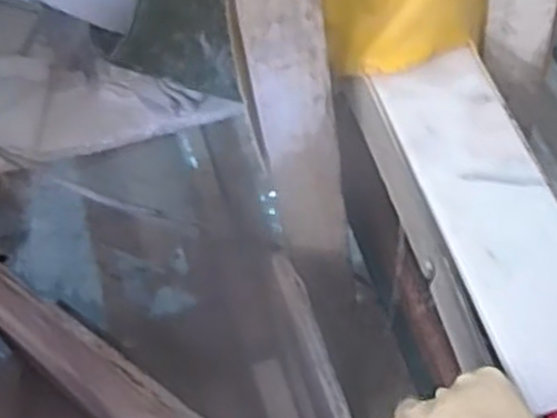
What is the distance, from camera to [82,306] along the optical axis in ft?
4.782

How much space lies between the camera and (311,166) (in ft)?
2.519

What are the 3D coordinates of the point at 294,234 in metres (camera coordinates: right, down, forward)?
(0.016, 0.027, 0.840)

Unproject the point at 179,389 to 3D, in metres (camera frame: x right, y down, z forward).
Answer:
(-0.180, 0.327, 1.384)

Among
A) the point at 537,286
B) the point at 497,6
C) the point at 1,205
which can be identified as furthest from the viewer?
the point at 1,205

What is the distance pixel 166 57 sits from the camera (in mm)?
644

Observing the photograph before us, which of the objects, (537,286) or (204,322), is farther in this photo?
(204,322)

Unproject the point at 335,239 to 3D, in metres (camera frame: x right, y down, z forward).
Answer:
(0.060, 0.033, 0.837)

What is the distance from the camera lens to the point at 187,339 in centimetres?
138.8

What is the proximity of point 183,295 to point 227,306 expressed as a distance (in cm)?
14.4

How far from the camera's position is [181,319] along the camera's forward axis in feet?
4.611

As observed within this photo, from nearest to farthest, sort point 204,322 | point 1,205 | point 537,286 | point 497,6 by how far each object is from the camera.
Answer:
point 537,286 → point 497,6 → point 204,322 → point 1,205

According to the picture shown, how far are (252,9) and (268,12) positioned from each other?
13mm

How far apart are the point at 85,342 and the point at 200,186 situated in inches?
26.42

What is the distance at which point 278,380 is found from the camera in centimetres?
116.1

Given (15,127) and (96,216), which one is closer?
(15,127)

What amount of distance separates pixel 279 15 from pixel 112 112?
0.226 m

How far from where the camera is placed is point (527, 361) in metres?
0.592

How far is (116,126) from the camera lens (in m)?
0.765

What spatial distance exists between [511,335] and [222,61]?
0.335 m

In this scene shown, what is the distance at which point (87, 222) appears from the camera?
1540 mm

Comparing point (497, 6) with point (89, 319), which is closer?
point (497, 6)

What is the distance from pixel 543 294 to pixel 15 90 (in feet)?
1.766
